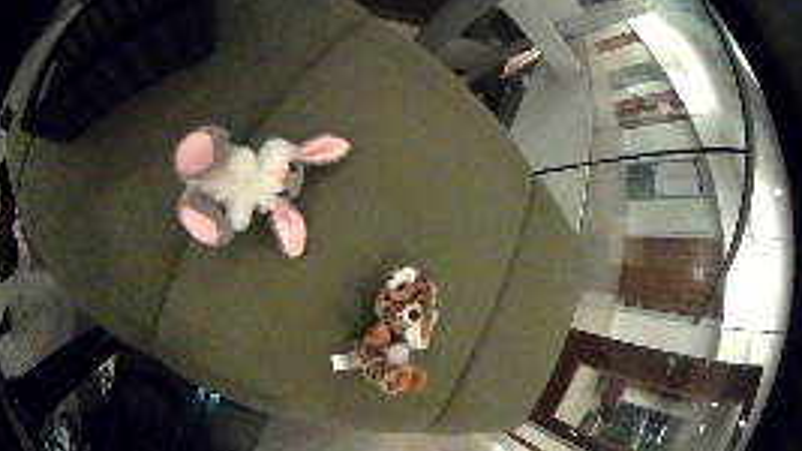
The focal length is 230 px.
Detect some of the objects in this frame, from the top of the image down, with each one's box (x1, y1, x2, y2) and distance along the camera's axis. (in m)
1. white bunny plush toy: [174, 126, 351, 259], 0.199 m
2. brown tiger plush toy: [333, 268, 439, 394], 0.281 m

